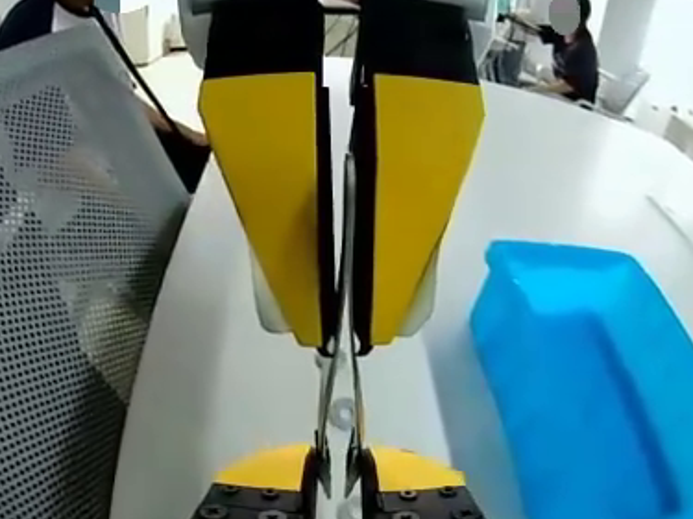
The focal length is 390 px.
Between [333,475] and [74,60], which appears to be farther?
[74,60]

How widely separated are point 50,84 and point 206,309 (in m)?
0.167

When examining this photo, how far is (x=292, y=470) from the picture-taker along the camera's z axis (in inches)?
3.64

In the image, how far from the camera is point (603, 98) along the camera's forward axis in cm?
181.3

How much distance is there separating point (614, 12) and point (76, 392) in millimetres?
4583

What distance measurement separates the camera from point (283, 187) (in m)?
0.061

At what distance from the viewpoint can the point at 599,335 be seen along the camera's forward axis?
21.7cm

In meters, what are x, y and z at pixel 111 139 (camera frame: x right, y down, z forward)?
(-0.152, -0.080, 0.214)

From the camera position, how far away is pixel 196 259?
0.232 m

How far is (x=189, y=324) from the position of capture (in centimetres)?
19.3

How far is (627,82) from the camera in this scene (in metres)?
1.705

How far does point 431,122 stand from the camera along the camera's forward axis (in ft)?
0.205

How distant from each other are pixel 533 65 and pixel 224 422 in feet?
12.014

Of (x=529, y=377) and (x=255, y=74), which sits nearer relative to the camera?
(x=255, y=74)

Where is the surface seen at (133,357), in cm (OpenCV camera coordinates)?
(-12.3, 5.6, 19.7)

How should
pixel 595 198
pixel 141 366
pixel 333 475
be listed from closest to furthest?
pixel 333 475 < pixel 141 366 < pixel 595 198

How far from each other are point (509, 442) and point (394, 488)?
105mm
